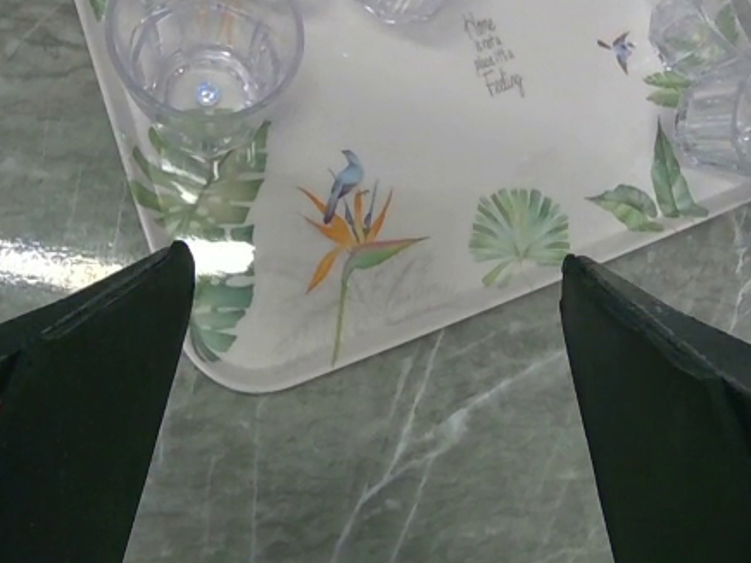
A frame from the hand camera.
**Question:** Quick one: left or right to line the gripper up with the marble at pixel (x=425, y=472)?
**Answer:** Right

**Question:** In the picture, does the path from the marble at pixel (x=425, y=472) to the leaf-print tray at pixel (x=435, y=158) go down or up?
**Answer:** Up

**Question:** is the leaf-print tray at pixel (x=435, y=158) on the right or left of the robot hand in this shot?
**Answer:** Right

